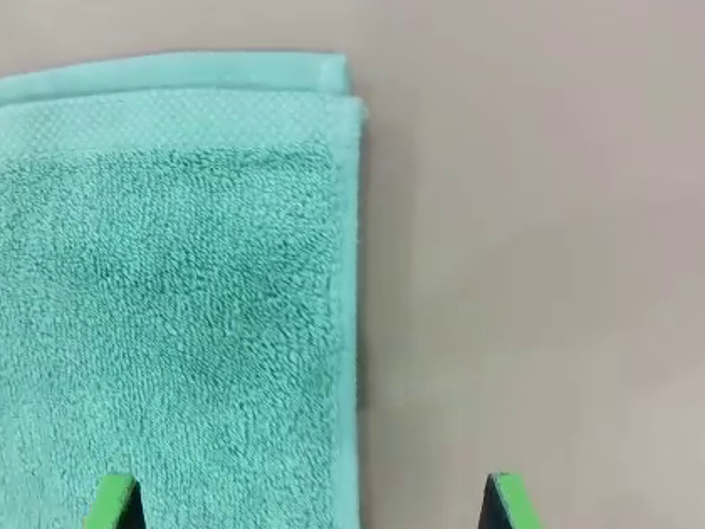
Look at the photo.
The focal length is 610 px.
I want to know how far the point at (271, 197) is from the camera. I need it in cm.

I'd say 17.1 centimeters.

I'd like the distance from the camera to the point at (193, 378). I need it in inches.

Roughly 6.9 inches from the viewpoint.

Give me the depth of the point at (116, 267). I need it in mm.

174 millimeters from the camera.

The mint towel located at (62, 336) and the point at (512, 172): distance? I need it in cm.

They're about 14.8 centimeters apart.

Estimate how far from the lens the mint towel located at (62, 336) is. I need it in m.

Its depth is about 0.178 meters.

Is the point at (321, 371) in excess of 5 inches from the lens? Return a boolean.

True

